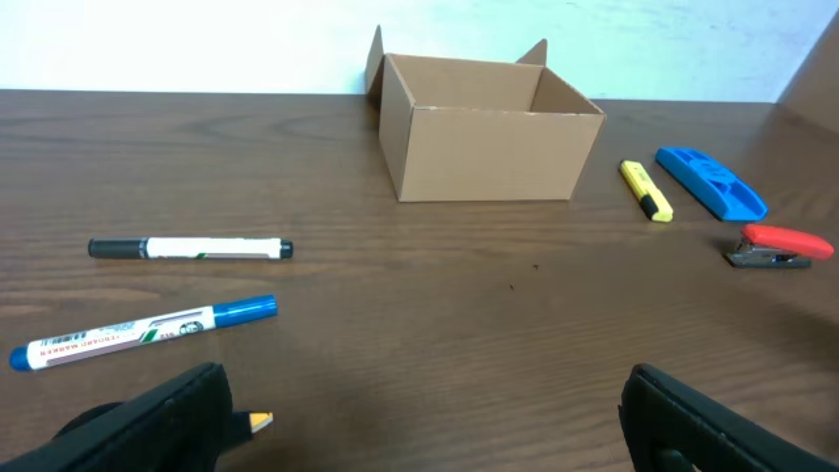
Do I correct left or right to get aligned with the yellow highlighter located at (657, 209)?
right
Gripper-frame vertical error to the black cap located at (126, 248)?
down: 2.7 in
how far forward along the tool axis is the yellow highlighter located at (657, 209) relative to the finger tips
13.7 in
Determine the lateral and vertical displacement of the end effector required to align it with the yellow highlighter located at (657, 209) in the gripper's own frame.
right: 9.8 in, down: 3.9 in
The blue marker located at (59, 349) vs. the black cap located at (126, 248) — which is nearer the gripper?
the blue marker
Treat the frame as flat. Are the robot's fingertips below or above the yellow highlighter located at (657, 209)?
below
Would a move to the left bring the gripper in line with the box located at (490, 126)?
nope
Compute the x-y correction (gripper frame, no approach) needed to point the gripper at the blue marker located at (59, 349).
left: 8.0 in, down: 3.5 in
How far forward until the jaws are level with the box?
12.2 in
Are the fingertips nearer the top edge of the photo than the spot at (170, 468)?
yep
